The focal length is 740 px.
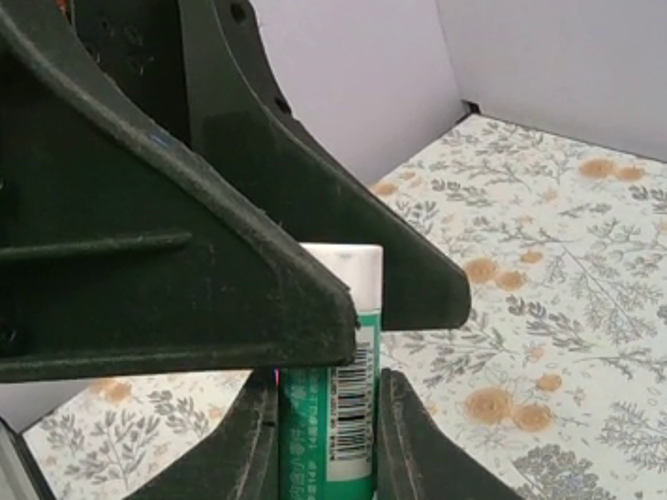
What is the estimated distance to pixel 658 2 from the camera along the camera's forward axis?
2.438 feet

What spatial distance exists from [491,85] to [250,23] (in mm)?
835

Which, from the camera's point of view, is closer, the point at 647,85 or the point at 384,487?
the point at 384,487

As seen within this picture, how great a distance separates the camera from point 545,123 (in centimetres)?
96.2

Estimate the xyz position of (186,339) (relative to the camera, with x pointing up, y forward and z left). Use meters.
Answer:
(-0.016, 0.132, 0.026)

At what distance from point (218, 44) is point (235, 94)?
0.61 inches

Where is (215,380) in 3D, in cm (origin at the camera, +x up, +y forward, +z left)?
(-13.6, 76.0, 12.2)

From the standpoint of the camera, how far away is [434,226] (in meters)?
0.85

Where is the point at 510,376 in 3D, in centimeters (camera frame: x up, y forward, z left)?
(-11.1, 63.8, -15.4)

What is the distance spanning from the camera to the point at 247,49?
210 millimetres

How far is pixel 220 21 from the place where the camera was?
8.04 inches

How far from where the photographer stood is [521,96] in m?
0.97

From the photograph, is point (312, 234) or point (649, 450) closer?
point (312, 234)

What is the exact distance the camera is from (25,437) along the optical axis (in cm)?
78.4

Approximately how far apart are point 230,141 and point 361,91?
79.8 cm

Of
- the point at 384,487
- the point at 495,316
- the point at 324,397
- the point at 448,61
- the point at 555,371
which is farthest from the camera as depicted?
the point at 448,61

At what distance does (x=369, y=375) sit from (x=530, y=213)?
2.371 feet

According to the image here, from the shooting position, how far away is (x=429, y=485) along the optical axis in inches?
3.48

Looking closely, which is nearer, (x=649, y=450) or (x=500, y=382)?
(x=649, y=450)

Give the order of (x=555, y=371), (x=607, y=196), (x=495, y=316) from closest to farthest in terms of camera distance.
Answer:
(x=555, y=371), (x=495, y=316), (x=607, y=196)

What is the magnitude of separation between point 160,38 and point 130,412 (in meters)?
0.62

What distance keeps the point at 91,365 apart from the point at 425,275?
0.255 feet

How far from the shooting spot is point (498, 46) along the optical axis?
3.142ft
